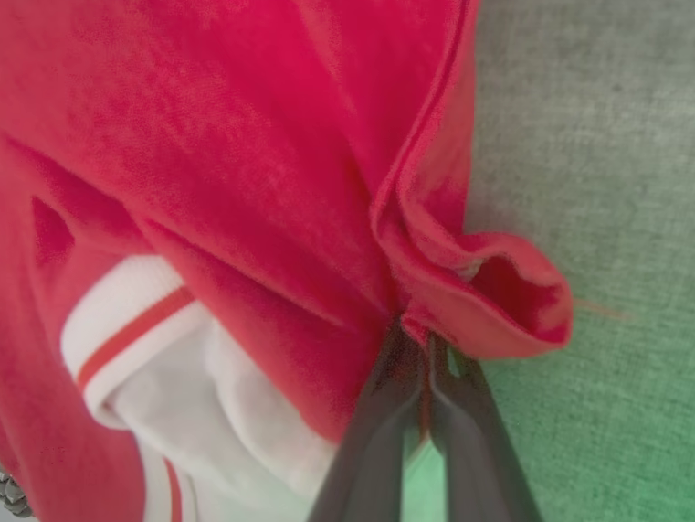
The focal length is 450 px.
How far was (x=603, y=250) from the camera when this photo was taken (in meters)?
0.062

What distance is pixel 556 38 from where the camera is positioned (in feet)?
0.190

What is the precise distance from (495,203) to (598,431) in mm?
43

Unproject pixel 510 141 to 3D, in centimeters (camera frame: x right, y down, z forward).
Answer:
(2.5, -1.8, 6.5)

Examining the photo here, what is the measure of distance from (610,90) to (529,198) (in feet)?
0.062

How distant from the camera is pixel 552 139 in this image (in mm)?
62

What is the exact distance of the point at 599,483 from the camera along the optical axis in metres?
0.074

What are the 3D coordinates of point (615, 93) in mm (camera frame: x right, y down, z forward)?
(37, -23, 56)

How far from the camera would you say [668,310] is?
0.197 feet

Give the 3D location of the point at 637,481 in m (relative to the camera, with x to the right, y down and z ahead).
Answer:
(0.049, 0.038, 0.070)

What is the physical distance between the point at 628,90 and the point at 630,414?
0.168ft

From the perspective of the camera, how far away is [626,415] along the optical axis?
6.8 centimetres

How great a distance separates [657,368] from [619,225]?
0.024 metres

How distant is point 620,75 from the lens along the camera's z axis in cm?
5.5

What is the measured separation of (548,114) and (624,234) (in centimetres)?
2.1

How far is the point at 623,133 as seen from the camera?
57mm

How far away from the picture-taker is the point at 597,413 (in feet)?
0.232
